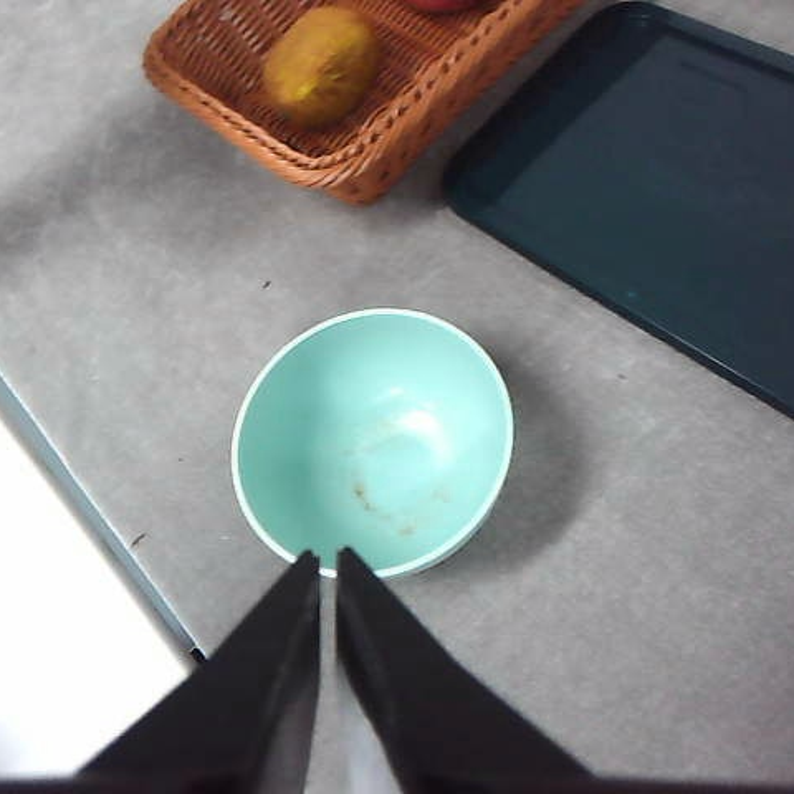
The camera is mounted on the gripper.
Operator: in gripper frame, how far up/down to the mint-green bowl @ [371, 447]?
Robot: Down by 8.3 cm
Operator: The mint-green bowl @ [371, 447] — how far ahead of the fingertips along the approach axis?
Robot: About 22.4 cm
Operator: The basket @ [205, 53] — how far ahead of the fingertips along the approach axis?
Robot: About 40.9 cm
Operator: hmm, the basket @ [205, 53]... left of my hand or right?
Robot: Left
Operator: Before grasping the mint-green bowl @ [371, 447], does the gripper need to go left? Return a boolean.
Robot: False
